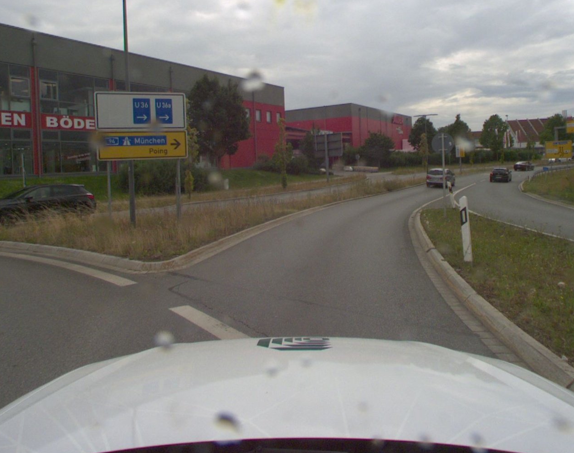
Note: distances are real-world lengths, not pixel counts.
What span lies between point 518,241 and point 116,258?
25.3ft

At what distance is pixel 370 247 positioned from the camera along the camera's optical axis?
9.31 meters

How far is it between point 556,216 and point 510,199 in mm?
10624

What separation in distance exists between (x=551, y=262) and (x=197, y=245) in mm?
6428

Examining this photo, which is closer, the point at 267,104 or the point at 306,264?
the point at 306,264

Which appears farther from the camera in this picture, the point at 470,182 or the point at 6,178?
the point at 470,182

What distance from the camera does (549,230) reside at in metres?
11.9

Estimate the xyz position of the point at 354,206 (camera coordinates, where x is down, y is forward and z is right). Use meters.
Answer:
(-0.94, 20.67, 3.17)

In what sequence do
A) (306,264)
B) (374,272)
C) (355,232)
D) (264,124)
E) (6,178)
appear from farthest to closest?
(264,124)
(6,178)
(355,232)
(306,264)
(374,272)

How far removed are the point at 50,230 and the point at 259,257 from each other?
22.2 ft

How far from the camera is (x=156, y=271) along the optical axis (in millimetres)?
7385

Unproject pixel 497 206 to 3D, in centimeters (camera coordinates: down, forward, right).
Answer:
(-101, 2130, 1014)

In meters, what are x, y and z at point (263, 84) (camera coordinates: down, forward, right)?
(-18.04, 54.93, -2.97)

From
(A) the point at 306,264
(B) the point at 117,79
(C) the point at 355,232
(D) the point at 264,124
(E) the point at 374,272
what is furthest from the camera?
(D) the point at 264,124

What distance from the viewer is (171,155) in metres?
10.8

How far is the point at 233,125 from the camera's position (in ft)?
133

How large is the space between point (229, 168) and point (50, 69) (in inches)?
1617

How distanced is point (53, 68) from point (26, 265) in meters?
4.41

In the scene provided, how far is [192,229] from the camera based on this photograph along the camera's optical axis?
1074cm

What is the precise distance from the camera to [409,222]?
14.3 metres

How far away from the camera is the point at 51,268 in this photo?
8.01 m

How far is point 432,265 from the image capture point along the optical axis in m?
7.48
